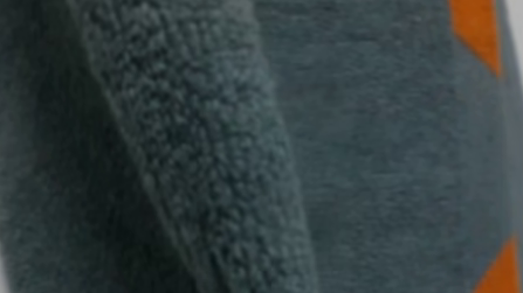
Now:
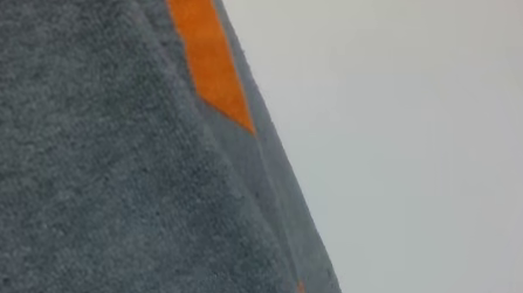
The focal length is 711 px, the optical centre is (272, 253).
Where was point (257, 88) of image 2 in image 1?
[513, 30]
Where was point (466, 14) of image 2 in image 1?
out of view
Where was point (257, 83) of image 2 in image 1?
[513, 26]
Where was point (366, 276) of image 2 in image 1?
out of view
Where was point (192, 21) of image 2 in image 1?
out of view
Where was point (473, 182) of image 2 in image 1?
out of view
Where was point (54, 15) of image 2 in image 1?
out of view
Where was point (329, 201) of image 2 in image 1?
out of view
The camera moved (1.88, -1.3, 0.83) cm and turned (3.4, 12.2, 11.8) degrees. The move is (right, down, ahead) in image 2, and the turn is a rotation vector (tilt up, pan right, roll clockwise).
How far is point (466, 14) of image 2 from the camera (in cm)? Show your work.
Match in image 1: out of view, so can't triangulate
Estimated depth ≈ 32.1 cm
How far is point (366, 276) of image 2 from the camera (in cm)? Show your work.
Match in image 1: out of view, so can't triangulate
Estimated depth ≈ 28.1 cm
